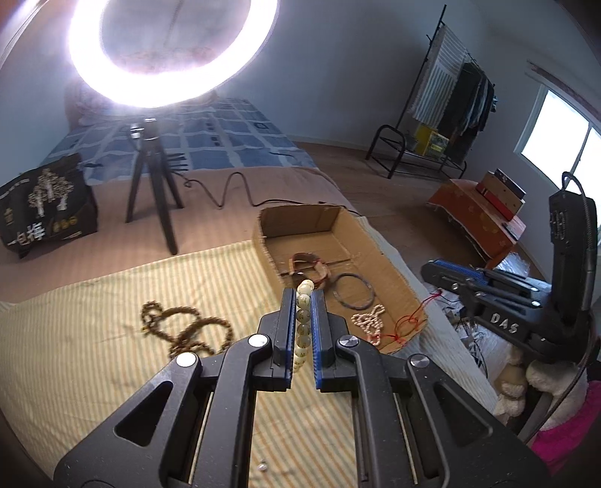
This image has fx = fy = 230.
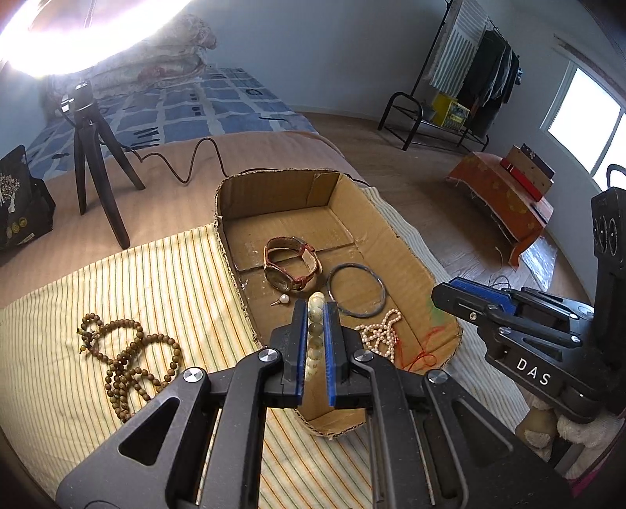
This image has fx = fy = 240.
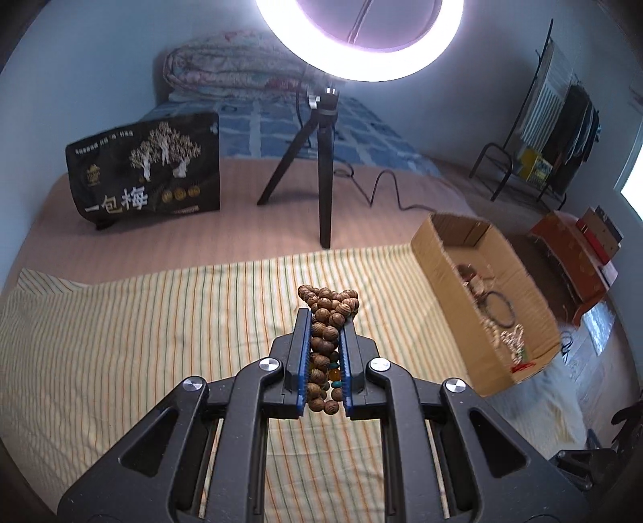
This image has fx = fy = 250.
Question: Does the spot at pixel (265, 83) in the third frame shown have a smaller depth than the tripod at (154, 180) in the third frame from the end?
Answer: nope

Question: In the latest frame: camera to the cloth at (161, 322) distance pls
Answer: approx. 207 millimeters

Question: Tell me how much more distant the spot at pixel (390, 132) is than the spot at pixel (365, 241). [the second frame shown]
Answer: approx. 1477 millimeters

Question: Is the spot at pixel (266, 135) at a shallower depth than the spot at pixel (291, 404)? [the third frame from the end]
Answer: nope

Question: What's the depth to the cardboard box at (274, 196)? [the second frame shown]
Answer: approx. 295 millimeters

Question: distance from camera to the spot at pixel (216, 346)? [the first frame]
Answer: approx. 237 millimeters

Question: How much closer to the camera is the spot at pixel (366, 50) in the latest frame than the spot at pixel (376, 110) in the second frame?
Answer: 1624 millimeters

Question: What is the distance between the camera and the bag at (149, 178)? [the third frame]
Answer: approx. 251 millimeters

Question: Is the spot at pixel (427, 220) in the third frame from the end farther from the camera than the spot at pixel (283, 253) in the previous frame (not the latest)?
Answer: yep

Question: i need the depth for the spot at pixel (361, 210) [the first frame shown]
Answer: approx. 1235 millimeters

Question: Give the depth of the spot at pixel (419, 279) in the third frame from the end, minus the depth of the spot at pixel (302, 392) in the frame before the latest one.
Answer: 869 millimeters

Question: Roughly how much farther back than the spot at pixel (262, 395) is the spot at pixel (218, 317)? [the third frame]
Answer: approx. 168 millimeters

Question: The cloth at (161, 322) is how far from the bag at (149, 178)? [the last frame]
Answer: approx. 183 millimeters

